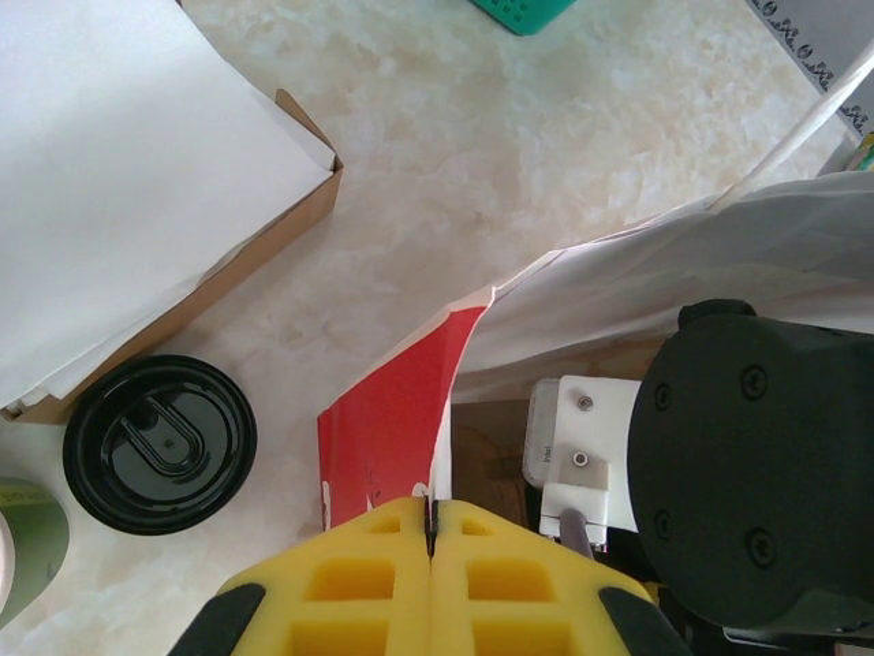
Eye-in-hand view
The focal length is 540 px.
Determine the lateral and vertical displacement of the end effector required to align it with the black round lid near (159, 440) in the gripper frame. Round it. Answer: 14 cm to the left, 10 cm down.
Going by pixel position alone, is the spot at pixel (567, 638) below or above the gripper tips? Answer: Below.
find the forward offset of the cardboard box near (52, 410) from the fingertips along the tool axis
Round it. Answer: 14 cm.
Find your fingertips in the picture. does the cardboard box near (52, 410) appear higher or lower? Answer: Higher.
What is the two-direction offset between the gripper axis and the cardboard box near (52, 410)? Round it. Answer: 18 cm to the left, 8 cm down.
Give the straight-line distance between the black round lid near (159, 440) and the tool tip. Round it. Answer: 23 cm.
